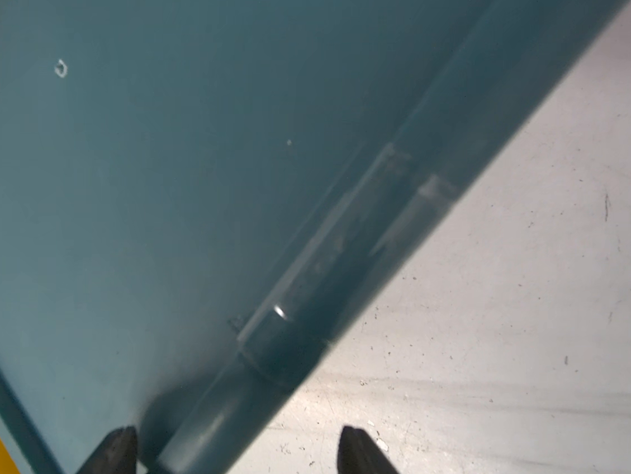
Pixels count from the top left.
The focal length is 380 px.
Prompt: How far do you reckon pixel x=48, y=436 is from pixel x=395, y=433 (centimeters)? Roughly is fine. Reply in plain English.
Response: roughly 24 centimeters

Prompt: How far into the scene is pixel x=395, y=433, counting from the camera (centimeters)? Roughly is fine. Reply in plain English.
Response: The camera is 29 centimeters from pixel x=395, y=433.

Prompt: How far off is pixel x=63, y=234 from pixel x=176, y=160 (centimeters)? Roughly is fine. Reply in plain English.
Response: About 4 centimeters, straight-line.

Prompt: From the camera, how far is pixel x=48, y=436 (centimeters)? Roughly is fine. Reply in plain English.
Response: About 10 centimeters.

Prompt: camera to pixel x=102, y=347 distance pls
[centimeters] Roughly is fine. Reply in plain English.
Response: Around 9 centimeters.

